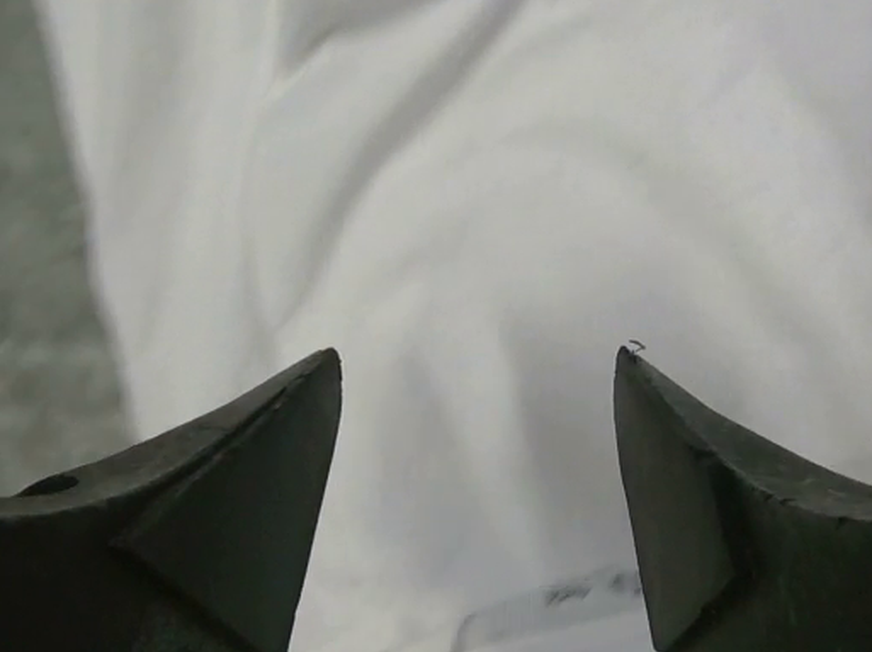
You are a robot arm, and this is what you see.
Tell the distance of the fingers tips to the cloth at (471, 134). [inches] Leave out the unit. -> 3.7
